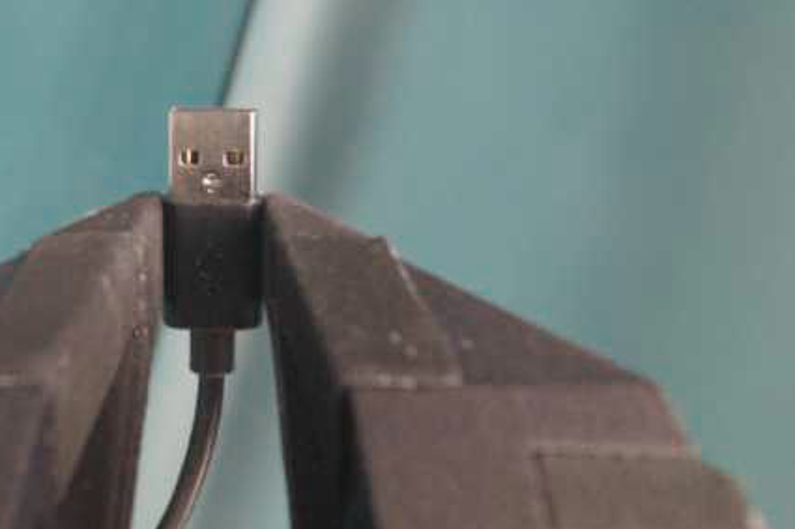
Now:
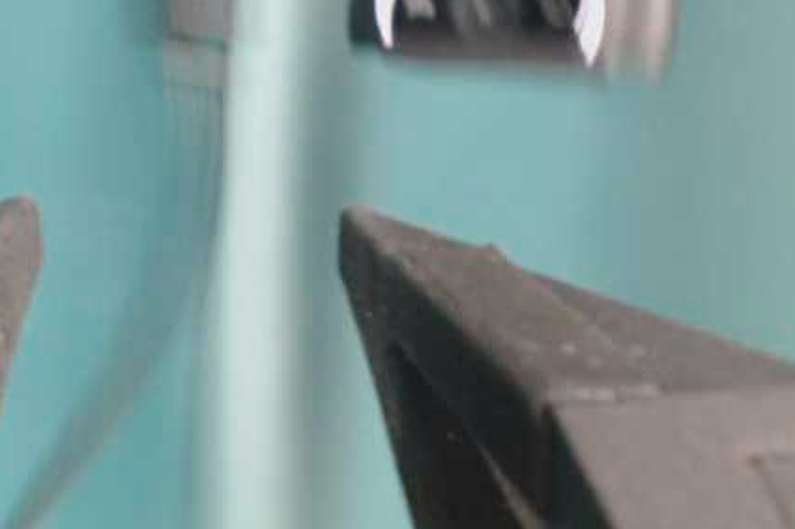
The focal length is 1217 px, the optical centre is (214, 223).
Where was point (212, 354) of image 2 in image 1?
hidden
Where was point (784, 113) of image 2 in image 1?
out of view
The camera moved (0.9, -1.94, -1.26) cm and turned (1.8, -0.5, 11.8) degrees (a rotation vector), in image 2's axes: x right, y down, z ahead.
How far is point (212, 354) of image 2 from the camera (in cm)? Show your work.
Same point in image 1: hidden, so can't triangulate
Estimated depth ≈ 55.7 cm
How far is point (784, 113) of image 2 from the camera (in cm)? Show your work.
Same point in image 1: out of view, so can't triangulate
Estimated depth ≈ 55.0 cm
